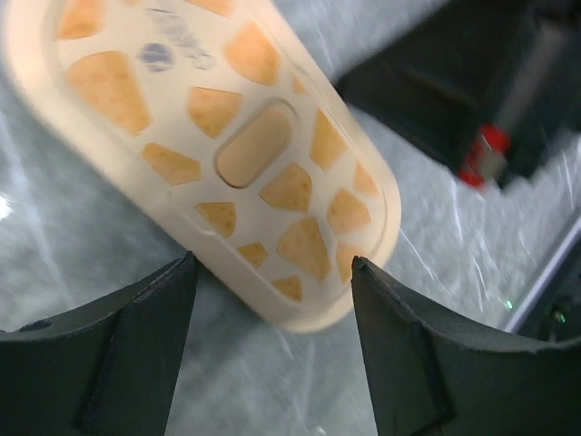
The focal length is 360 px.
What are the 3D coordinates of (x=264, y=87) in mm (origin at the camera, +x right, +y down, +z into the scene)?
(-11, -57, 153)

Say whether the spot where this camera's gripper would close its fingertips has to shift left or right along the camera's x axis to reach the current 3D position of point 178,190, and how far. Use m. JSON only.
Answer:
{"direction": "left", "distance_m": 0.037}

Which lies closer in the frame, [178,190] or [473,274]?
[178,190]

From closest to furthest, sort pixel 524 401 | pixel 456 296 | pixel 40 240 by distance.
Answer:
pixel 524 401
pixel 40 240
pixel 456 296

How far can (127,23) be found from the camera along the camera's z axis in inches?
5.04

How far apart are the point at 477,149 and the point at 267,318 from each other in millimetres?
112

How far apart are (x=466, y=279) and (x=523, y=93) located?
0.169 metres

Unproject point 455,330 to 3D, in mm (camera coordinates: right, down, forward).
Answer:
(35, 23, 75)

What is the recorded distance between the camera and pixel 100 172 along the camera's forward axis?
0.446 ft

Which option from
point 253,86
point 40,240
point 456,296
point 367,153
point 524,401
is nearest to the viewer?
point 524,401

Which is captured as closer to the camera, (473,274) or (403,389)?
(403,389)

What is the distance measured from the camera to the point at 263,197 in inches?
6.13

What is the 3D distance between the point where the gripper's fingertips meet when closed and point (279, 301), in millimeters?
25

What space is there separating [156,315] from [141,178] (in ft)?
0.182

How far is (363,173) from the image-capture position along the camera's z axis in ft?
0.596

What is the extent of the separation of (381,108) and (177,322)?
0.402 feet

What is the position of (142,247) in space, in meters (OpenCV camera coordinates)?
(-0.060, 0.011, 0.145)

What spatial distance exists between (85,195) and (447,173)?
202 mm

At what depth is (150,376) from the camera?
0.099 metres

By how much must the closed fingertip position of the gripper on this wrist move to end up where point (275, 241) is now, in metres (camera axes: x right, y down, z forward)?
(0.000, -0.008, 0.011)

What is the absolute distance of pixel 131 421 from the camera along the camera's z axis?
0.291ft

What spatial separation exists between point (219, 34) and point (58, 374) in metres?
0.132

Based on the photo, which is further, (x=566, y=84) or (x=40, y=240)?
(x=40, y=240)

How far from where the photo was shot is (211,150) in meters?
0.144

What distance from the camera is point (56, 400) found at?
6.2 cm

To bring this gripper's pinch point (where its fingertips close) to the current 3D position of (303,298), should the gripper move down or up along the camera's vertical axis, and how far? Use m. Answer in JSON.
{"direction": "down", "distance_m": 0.020}

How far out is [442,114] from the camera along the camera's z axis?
0.139 m
